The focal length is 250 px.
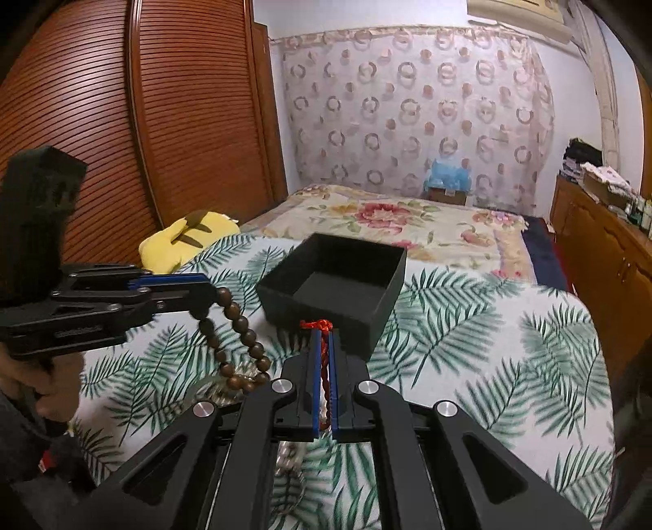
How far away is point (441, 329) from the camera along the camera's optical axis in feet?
0.818

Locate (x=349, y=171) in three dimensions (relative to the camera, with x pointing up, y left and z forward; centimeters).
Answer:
(92.3, -21.6, 210.1)

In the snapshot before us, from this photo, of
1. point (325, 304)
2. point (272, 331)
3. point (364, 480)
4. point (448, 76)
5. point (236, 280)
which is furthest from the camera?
point (448, 76)

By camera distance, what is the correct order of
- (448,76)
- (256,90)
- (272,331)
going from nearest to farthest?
(272,331)
(256,90)
(448,76)

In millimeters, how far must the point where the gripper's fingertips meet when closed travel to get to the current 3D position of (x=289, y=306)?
117

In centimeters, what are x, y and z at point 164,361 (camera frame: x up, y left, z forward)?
(-10.4, 19.5, 24.7)

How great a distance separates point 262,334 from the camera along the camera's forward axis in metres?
0.274

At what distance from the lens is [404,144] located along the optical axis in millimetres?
1776

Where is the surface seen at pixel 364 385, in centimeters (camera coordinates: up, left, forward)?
(-3.7, -1.3, 7.9)

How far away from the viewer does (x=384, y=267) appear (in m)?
0.307

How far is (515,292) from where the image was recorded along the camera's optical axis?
26.9 cm

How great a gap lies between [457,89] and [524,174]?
84.0cm

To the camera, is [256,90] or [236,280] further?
[256,90]

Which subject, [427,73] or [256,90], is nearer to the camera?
[256,90]

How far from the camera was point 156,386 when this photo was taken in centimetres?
21.6

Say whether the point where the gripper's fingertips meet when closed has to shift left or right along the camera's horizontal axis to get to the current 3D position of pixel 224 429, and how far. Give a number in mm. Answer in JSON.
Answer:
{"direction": "left", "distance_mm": 32}

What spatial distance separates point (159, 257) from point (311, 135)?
1.922 m

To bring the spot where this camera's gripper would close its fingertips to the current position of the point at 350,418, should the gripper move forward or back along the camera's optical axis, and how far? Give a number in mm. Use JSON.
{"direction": "back", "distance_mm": 61}

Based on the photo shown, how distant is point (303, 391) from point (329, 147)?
228.6cm

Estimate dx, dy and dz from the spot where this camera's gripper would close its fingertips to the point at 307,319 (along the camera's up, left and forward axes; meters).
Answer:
(-0.006, 0.018, 0.109)

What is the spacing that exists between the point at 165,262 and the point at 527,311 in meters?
0.779

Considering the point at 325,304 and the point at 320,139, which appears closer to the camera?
the point at 325,304

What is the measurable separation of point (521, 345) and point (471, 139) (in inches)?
76.88

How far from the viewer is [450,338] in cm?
23.7

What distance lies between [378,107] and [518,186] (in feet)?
4.250

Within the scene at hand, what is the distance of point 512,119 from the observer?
3.979ft

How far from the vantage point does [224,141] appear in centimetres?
100.8
